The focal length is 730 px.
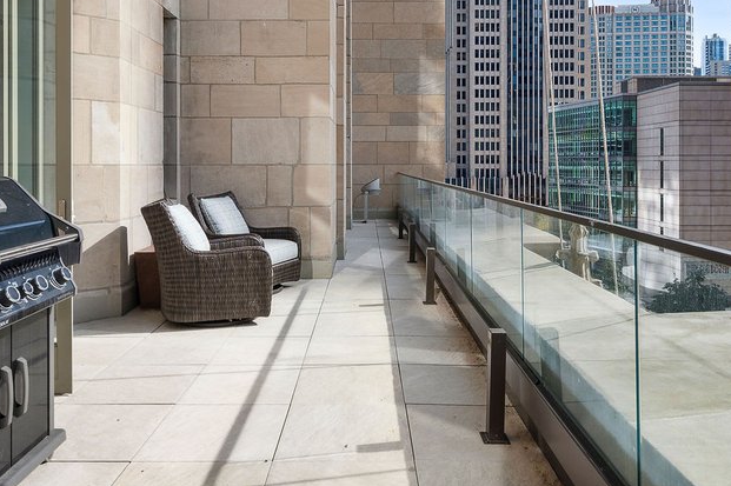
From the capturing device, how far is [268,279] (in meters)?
4.97

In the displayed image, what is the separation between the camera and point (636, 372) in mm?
1828

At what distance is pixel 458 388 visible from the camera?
356 cm

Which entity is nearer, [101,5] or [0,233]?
[0,233]

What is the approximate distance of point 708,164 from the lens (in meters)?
38.7

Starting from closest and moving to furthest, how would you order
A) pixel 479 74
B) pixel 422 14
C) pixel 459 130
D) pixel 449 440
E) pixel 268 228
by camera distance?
1. pixel 449 440
2. pixel 268 228
3. pixel 422 14
4. pixel 479 74
5. pixel 459 130

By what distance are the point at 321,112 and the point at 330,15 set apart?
90cm

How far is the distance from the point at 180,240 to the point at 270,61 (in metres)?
2.31

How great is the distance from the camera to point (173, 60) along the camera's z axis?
625 centimetres

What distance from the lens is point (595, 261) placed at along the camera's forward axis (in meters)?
2.17

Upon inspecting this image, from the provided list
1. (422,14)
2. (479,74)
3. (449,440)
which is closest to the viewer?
(449,440)

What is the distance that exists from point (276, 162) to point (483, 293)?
3001mm

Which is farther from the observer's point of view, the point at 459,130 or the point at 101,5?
the point at 459,130

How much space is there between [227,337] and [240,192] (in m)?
2.10

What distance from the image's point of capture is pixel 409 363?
159 inches

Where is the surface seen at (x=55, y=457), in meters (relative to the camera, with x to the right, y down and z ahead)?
(-1.15, 0.79, 2.78)

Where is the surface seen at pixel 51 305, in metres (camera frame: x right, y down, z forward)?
(-1.09, 0.21, 2.56)

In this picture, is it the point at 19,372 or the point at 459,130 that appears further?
the point at 459,130

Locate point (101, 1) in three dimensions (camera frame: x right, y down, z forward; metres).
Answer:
(-1.74, -1.59, 4.66)

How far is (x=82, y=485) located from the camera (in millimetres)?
2534

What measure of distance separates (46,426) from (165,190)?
371cm

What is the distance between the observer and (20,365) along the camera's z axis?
250 centimetres

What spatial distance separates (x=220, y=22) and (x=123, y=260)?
249 centimetres
